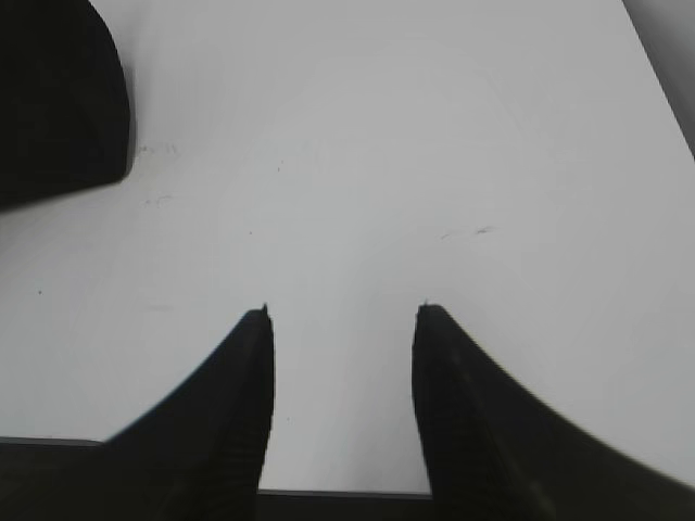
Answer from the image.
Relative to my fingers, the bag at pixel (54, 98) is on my left.
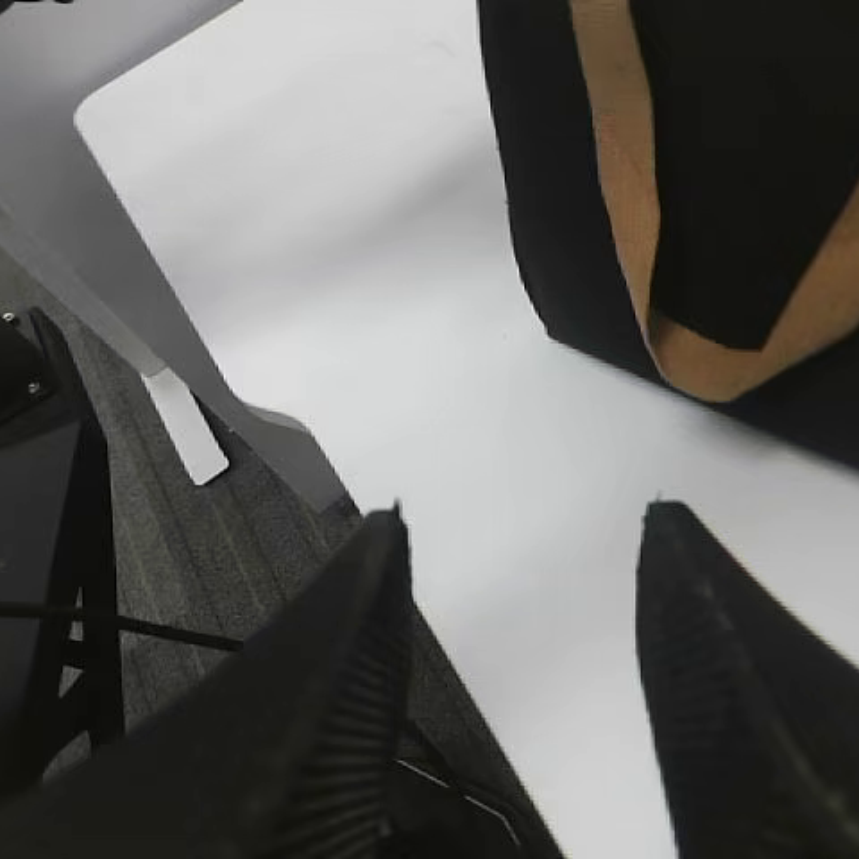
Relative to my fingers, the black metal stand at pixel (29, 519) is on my left.
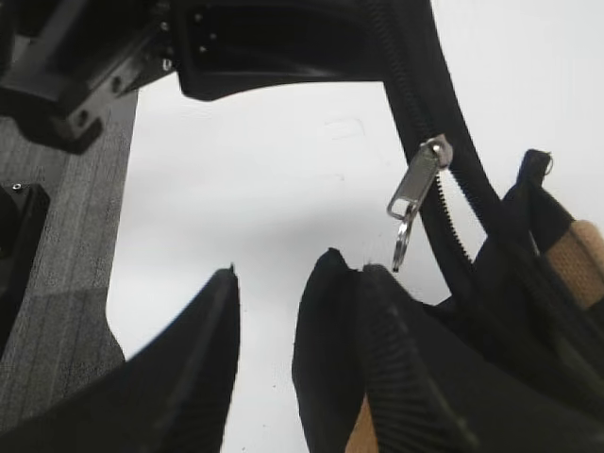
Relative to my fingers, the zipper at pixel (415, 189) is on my right.
